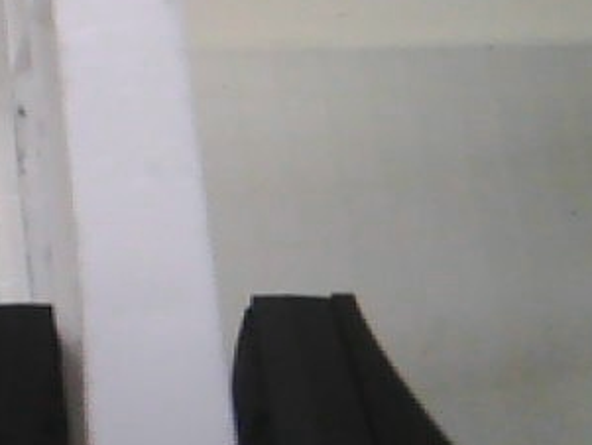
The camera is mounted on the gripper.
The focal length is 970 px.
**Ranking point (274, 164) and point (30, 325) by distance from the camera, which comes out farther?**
point (274, 164)

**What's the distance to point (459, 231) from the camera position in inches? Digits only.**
14.4

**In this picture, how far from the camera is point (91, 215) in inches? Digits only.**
4.0

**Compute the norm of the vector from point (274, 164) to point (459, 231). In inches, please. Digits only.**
2.8

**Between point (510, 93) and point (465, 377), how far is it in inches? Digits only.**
4.2

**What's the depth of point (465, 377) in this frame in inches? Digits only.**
14.8

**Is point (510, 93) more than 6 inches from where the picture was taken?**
Yes

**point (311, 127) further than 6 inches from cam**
Yes

